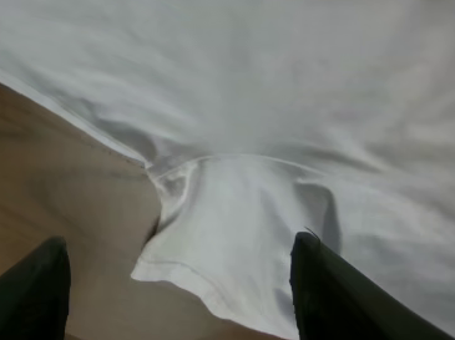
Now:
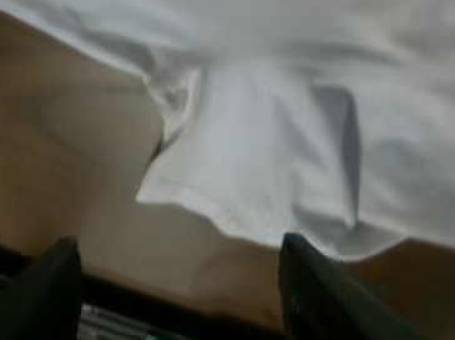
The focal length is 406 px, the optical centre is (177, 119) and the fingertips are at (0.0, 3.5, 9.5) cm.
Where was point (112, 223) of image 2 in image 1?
[105, 298]
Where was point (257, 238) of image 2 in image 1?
[245, 321]
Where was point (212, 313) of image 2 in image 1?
out of view
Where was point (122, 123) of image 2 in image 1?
[123, 204]
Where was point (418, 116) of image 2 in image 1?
[392, 217]
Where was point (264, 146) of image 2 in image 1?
[252, 234]
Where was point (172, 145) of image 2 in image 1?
[168, 227]
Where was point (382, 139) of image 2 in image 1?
[360, 234]
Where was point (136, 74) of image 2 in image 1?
[139, 160]
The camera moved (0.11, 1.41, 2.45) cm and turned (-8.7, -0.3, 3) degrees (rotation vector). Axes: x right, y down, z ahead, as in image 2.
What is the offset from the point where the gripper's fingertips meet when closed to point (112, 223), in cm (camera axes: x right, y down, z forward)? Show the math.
Match in image 1: (105, 298)
Lens distortion: small
Without the rotation = (105, 298) rotated by (8.7, 0.3, -3) degrees = (118, 232)
Disparity in y = 232 - 223 = 9 px, too small to triangulate
Depth ≈ 28.9 cm
Right of the camera = (x - centre x) · depth / focal length = (112 - 177) · 28.9 / 406 = -4.6 cm
Down from the camera = (y - centre y) · depth / focal length = (223 - 119) · 28.9 / 406 = 7.4 cm
Offset = (right, down, depth) - fingertips = (-4.6, 7.4, 28.9) - (0.0, 3.5, 9.5) = (-4.6, 3.9, 19.4) cm
Between the fingers? no
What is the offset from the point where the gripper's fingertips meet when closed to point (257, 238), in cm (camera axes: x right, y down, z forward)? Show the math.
Match in image 1: (245, 321)
Lens distortion: small
Without the rotation = (245, 321) rotated by (8.7, 0.3, -3) degrees = (251, 246)
Disparity in y = 246 - 238 = 8 px, too small to triangulate
Depth ≈ 25.1 cm
Right of the camera = (x - centre x) · depth / focal length = (257 - 177) · 25.1 / 406 = 4.9 cm
Down from the camera = (y - centre y) · depth / focal length = (238 - 119) · 25.1 / 406 = 7.4 cm
Offset = (right, down, depth) - fingertips = (4.9, 7.4, 25.1) - (0.0, 3.5, 9.5) = (4.9, 3.9, 15.6) cm
Between the fingers? no
